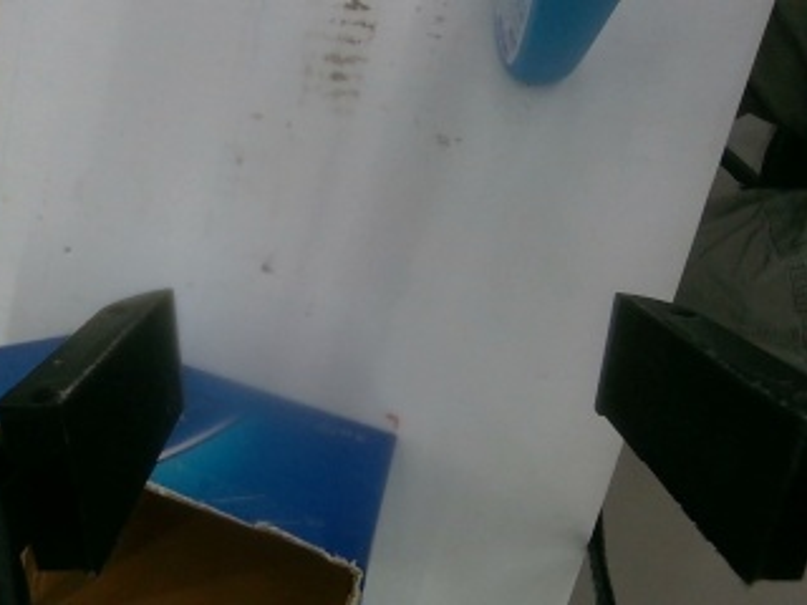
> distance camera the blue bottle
27.3 cm
